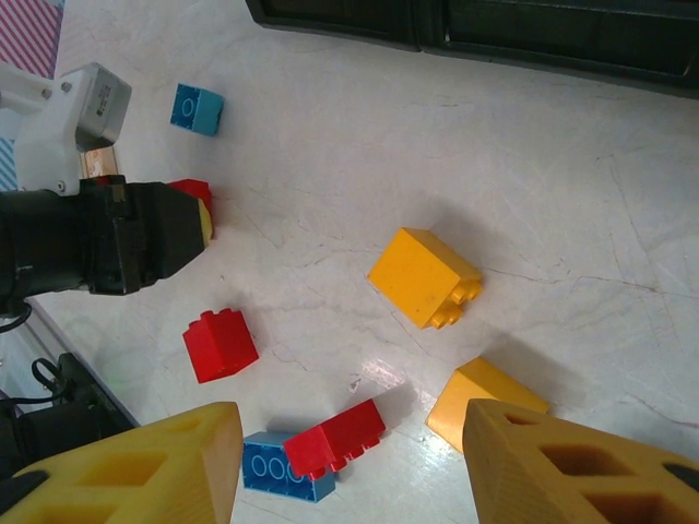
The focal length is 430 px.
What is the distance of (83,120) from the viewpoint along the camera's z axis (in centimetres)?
23.8

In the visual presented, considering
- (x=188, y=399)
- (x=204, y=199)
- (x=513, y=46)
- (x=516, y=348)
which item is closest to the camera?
(x=513, y=46)

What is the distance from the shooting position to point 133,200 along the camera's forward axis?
24.8 cm

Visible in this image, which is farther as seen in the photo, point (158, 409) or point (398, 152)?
point (158, 409)

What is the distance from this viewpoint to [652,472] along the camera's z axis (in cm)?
6.1

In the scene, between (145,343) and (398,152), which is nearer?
(398,152)

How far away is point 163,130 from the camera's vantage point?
374mm

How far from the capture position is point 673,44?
13.7 cm

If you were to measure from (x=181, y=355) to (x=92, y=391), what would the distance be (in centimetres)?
15.2

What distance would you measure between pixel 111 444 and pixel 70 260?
0.630 ft

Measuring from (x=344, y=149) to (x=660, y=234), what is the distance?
16.6 centimetres

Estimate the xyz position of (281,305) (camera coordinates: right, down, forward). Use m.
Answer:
(-0.043, 0.028, 0.293)

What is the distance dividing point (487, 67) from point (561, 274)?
107 mm

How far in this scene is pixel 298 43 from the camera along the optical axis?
282 millimetres

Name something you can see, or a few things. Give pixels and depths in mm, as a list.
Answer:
- blue lego (268,468): 271 mm

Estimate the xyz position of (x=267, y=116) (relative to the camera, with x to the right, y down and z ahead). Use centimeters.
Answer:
(-5.4, -10.3, 30.0)

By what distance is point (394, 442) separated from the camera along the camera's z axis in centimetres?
24.2

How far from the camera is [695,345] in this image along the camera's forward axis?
165 millimetres
